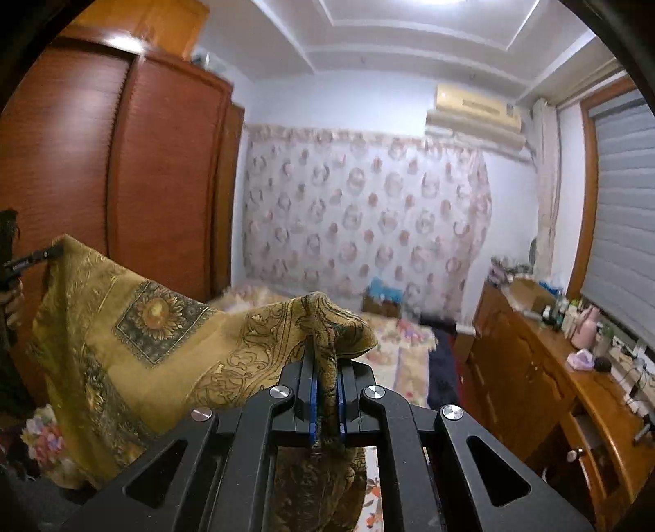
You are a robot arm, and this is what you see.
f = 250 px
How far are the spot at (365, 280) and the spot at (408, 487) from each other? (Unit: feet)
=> 7.3 ft.
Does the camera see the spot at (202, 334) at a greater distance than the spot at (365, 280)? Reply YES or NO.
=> NO.
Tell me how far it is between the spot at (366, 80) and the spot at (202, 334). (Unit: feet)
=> 8.2 ft.
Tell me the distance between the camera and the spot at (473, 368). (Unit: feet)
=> 5.5 ft.
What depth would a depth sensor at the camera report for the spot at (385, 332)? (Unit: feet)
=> 4.5 ft.
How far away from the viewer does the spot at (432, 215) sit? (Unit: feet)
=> 6.4 ft.
